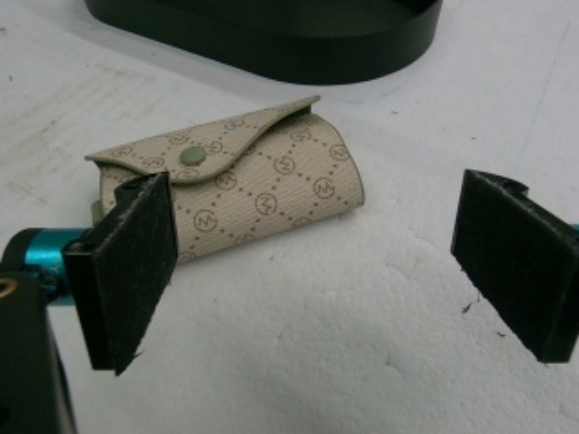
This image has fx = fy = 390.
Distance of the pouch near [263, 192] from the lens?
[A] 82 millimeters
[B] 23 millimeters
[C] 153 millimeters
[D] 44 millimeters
[C] 153 millimeters
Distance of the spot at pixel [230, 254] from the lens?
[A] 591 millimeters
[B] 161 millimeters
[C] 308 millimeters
[B] 161 millimeters
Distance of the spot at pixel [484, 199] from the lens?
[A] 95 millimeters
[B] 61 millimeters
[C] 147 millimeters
[A] 95 millimeters
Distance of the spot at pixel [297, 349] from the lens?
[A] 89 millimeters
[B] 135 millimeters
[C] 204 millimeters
[B] 135 millimeters
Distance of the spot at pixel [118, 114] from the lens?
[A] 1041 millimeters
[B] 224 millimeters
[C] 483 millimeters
[B] 224 millimeters
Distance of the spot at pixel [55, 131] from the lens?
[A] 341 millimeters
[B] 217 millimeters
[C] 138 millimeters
[B] 217 millimeters
